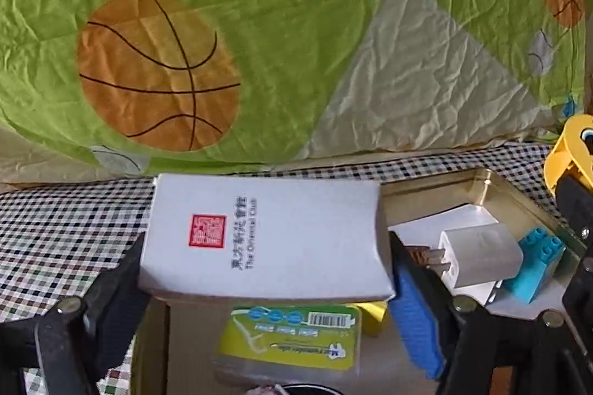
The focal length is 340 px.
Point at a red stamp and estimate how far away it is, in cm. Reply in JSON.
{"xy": [208, 228], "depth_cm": 9.9}
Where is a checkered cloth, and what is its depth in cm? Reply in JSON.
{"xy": [16, 280], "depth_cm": 22.4}
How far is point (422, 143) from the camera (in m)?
0.374
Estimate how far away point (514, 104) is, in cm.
36.4
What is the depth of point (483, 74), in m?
0.343
